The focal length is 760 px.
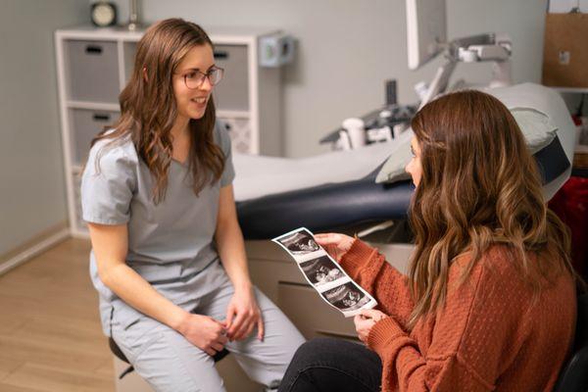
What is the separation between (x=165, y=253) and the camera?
176cm

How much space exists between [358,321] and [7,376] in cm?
133

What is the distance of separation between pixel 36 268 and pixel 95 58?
91cm

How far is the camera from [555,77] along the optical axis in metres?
2.67

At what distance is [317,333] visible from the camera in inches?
78.9

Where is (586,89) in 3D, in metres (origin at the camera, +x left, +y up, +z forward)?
(-1.01, 0.37, 2.62)

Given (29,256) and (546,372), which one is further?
(29,256)

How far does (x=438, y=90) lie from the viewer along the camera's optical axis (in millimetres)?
2566

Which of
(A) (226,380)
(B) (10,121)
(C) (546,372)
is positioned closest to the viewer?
(C) (546,372)

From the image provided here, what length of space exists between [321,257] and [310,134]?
1899 mm

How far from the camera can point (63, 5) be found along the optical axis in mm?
3295

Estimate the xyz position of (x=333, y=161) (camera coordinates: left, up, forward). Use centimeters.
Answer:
(-12, 11, 231)

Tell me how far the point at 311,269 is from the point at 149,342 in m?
0.40

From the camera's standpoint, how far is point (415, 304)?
1.40m

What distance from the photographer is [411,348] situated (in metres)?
1.28

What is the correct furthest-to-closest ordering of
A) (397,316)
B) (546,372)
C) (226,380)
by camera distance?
(226,380) → (397,316) → (546,372)

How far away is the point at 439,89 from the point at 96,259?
4.51 feet

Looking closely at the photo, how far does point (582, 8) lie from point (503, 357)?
1793mm

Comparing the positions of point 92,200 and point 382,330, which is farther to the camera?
point 92,200

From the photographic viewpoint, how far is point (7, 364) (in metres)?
2.33

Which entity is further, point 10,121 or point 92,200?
point 10,121

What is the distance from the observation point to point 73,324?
259 cm

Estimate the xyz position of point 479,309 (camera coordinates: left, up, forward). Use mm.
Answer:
(-278, -169, 1133)
